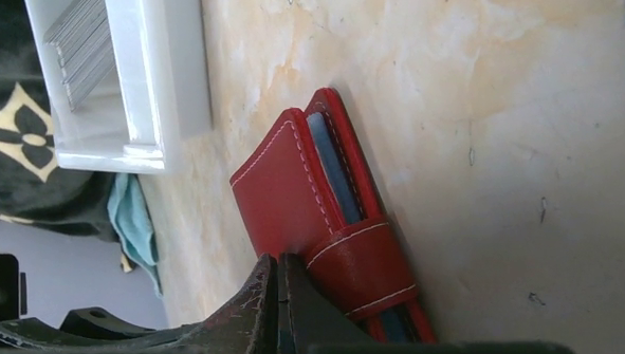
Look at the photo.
Prompt: I need to know which is nearer the camera, the point at (479, 37) or the point at (455, 306).
Response: point at (479, 37)

Prompt: Identify the one closer to the camera: the point at (552, 159) or the point at (370, 210).
Response: point at (552, 159)

Prompt: Is the camera closer to the point at (616, 207) than to the point at (84, 165)?
Response: yes

